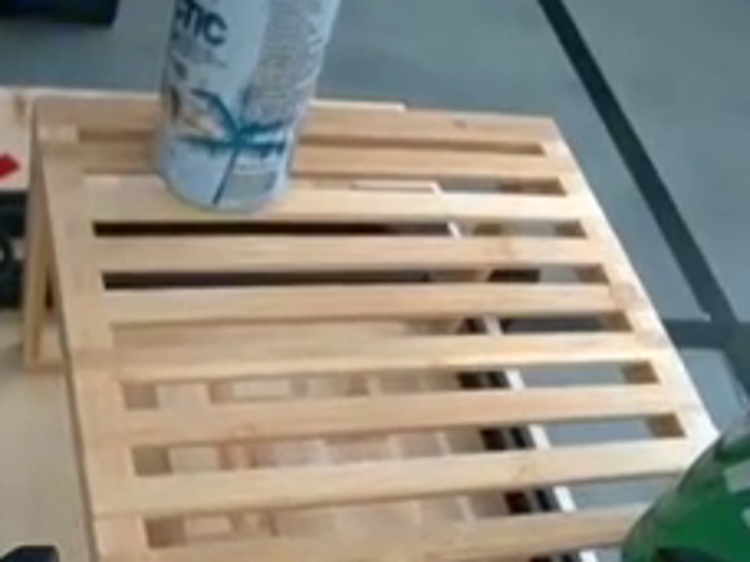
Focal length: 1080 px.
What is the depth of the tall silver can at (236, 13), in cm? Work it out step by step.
Real size ≈ 5.6 cm
Endpoints: (176, 3), (335, 31)
Size in the image = sqrt((335 - 176)^2 + (31 - 3)^2) = 161 px
Distance from the camera = focal length * real size / size in the image = 1080 * 5.6 / 161 = 37.6 cm
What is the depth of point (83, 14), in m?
2.118
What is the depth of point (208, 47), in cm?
37.2
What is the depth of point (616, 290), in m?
0.469
